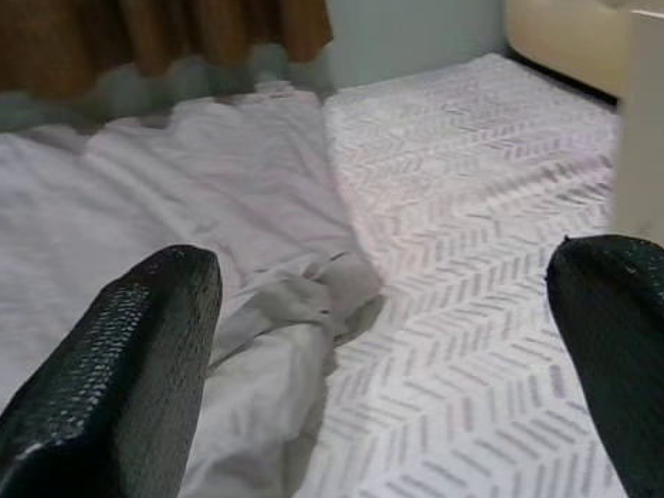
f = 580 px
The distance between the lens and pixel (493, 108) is 0.92 m.
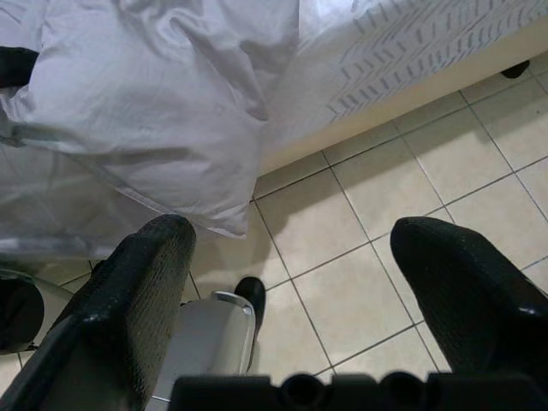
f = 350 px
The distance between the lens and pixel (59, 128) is 0.26 m.
